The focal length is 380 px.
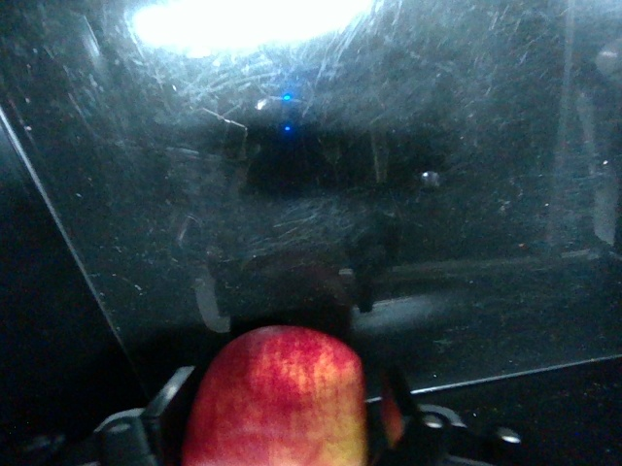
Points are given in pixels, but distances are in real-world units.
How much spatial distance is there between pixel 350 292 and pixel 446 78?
0.095 metres

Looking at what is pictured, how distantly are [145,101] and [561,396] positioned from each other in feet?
0.788

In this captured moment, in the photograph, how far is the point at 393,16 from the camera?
127mm

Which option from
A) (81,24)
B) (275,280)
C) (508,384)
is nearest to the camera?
(81,24)

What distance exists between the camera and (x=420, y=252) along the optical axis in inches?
6.40

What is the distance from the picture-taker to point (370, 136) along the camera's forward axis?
0.142 meters

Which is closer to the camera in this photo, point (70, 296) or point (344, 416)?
point (344, 416)

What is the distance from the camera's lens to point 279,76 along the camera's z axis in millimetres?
133

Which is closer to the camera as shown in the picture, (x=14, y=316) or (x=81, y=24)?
(x=81, y=24)

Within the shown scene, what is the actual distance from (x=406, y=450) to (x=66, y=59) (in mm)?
161

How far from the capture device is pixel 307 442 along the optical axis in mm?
124

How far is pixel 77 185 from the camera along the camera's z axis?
14.6 cm

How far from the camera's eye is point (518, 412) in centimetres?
19.8

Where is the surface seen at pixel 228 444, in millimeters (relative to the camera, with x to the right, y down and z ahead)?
(-28, 68, 123)

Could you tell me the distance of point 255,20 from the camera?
126 millimetres

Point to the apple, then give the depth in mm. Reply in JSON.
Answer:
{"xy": [277, 398], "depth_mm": 130}

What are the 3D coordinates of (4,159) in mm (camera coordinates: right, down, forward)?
(-116, -29, 140)

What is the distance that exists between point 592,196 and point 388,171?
0.087 meters
